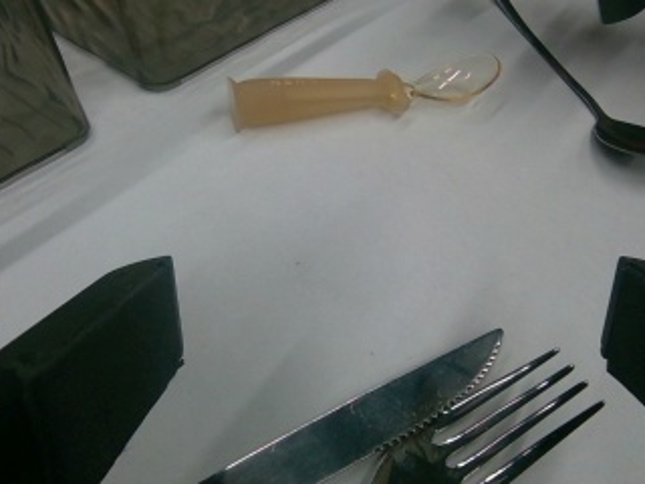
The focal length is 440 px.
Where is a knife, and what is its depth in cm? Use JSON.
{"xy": [363, 426], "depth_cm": 11.9}
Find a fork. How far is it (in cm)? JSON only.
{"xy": [424, 460], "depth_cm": 11.5}
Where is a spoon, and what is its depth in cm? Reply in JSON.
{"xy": [281, 99], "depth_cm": 18.4}
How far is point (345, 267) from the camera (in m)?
0.152
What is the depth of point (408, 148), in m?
0.193
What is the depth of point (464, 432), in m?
0.123
